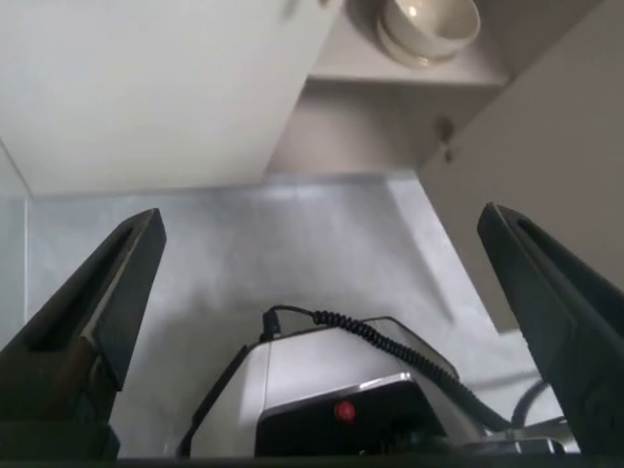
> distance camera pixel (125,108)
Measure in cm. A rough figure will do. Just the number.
44
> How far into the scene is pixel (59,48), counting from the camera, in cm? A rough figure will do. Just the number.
35
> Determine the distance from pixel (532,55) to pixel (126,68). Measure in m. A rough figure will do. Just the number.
0.62
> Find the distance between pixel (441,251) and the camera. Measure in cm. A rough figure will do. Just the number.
107
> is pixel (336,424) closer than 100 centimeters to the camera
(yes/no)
Yes
